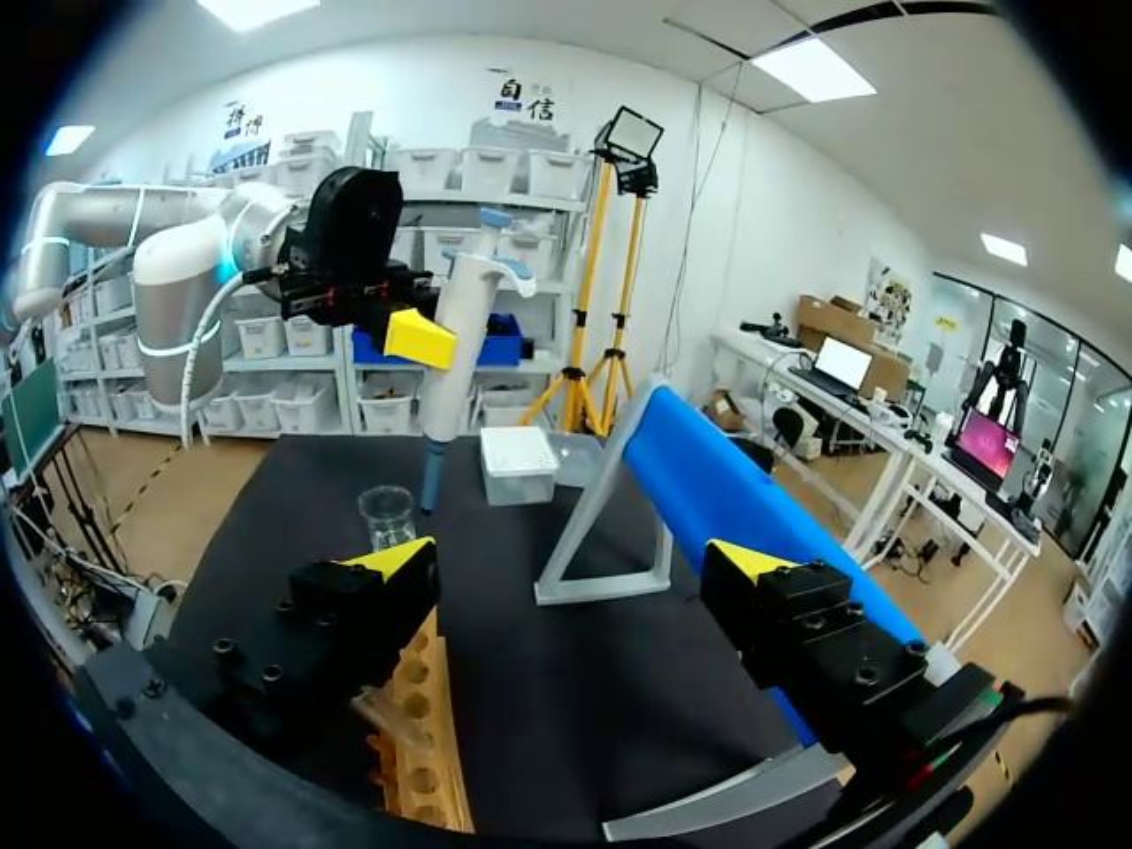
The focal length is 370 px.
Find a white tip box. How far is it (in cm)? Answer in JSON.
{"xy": [522, 460], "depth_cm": 54.0}
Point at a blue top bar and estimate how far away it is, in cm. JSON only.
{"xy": [708, 480], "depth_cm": 21.1}
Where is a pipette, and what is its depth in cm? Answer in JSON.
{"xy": [464, 338], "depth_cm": 19.7}
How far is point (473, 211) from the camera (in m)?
1.84
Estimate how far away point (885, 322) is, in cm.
309.4
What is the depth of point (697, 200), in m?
2.20
